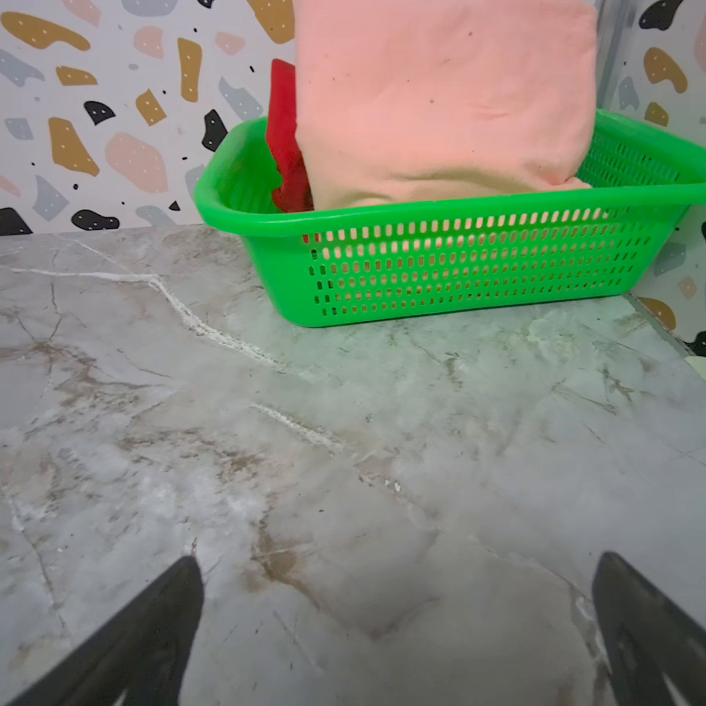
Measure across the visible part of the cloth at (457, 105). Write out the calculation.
Physical size: about 22.3 cm
Endpoints: (297, 105), (595, 105)
Apparent size = 595 - 297 = 298 px
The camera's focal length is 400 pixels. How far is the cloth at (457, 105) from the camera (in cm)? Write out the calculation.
Depth = focal length * physical size / apparent size = 400 * 22.3 / 298 = 29.9 cm
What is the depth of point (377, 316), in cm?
29.8
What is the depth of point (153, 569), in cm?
17.7
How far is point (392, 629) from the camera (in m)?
0.159
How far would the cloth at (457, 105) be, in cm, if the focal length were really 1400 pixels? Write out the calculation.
Depth = focal length * physical size / apparent size = 1400 * 22.3 / 298 = 104.8 cm
